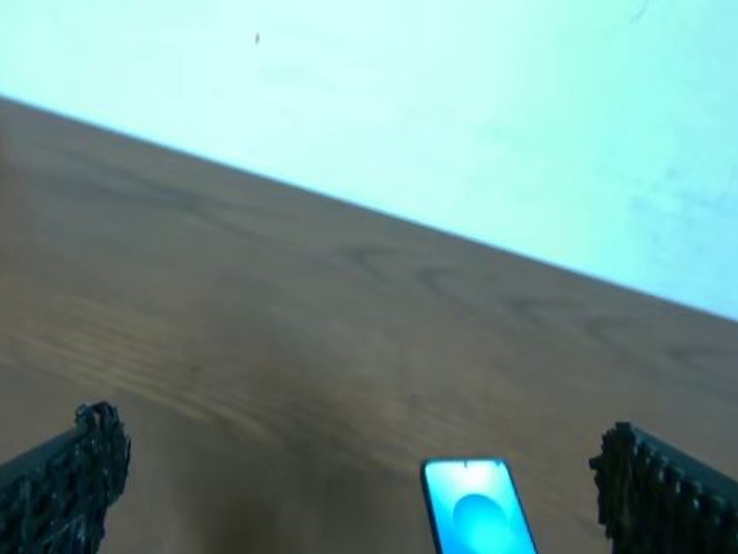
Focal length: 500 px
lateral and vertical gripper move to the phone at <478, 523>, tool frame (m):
right 0.087, then down 0.253
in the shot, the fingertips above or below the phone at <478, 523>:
above
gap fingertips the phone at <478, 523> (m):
0.322
